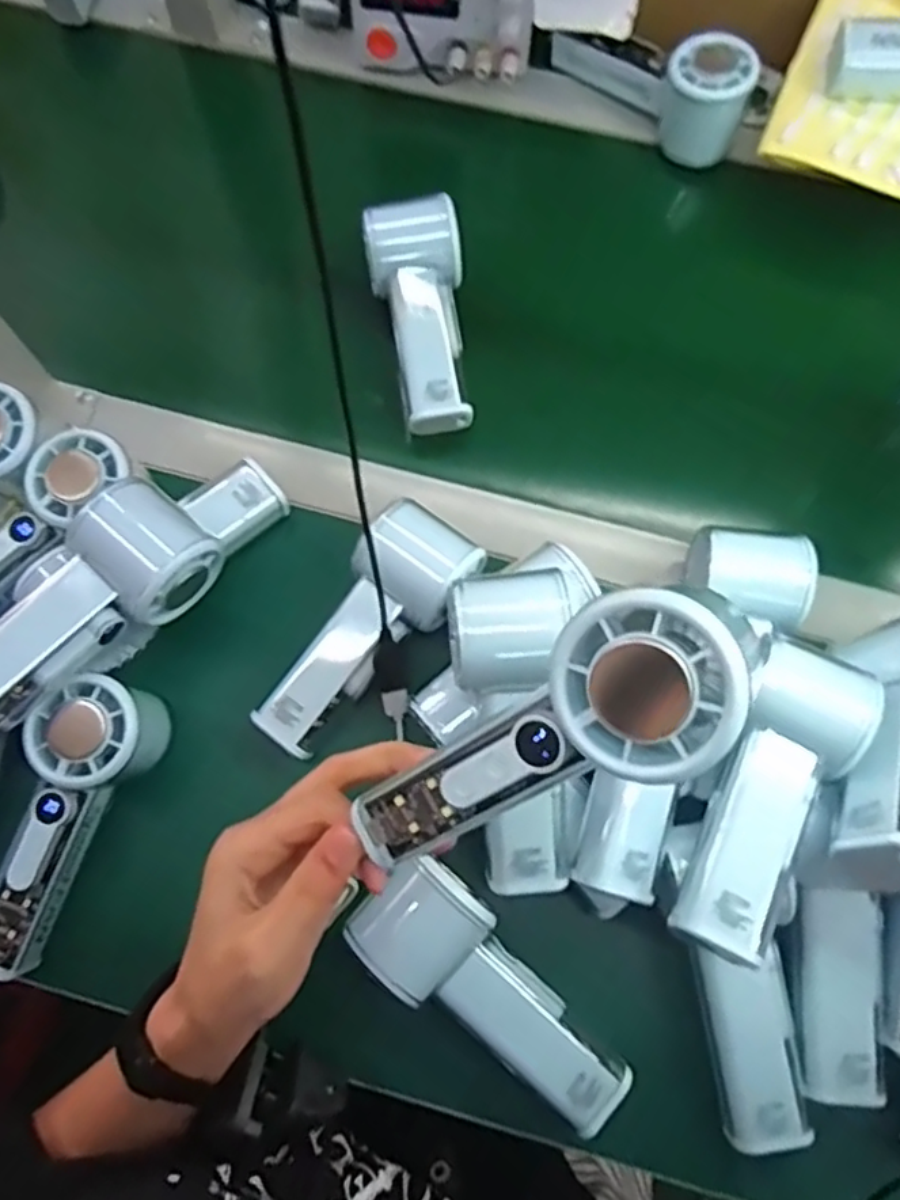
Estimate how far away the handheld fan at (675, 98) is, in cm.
54.8
